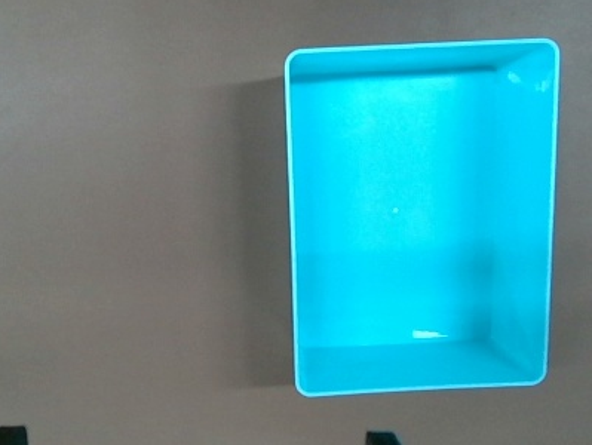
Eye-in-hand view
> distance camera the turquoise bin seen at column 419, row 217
63.3 centimeters
